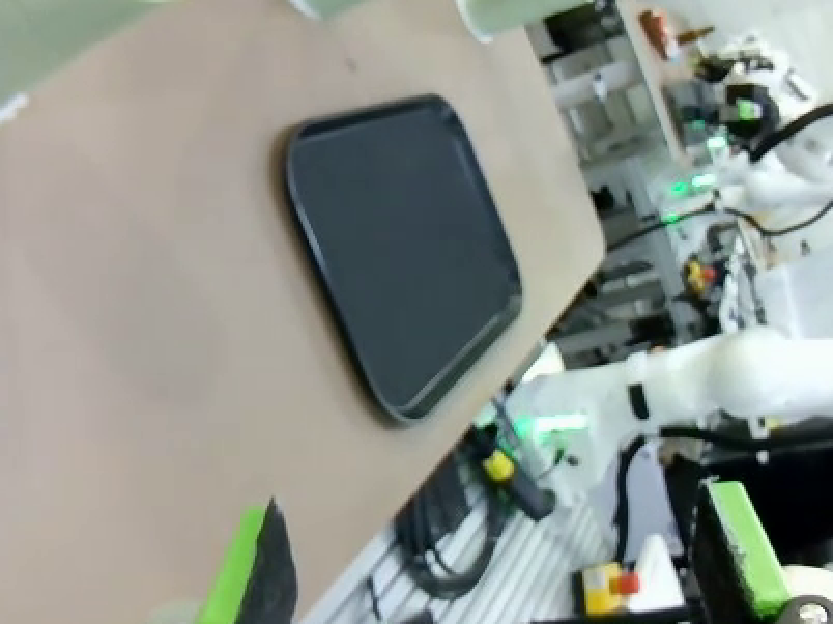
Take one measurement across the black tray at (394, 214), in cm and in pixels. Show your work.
True size: about 26.1 cm
Opposite edges: (357, 113), (458, 379)
Size in pixels = sqrt((458 - 357)^2 + (379 - 113)^2) = 285 px
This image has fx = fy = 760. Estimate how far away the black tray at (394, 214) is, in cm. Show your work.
Distance = focal length * true size / size in pixels = 760 * 26.1 / 285 = 69.6 cm
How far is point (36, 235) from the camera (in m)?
0.368
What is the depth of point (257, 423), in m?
0.473
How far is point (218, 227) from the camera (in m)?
0.493
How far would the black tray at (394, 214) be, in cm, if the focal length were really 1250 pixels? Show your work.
Distance = focal length * true size / size in pixels = 1250 * 26.1 / 285 = 114.5 cm
